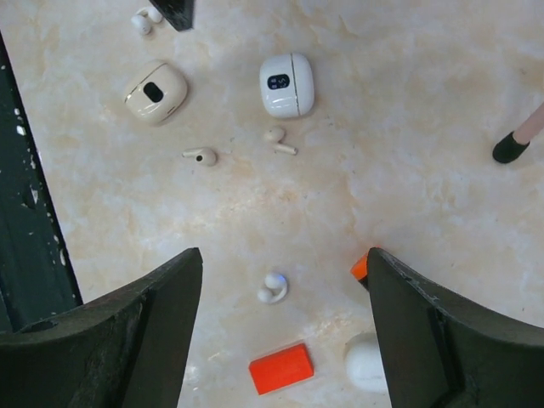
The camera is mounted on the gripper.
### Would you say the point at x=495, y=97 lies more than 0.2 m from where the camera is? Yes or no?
yes

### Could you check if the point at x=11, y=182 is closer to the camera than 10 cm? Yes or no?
no

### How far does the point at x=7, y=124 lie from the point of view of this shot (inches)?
about 14.1 in

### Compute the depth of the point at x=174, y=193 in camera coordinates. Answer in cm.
about 33.7 cm

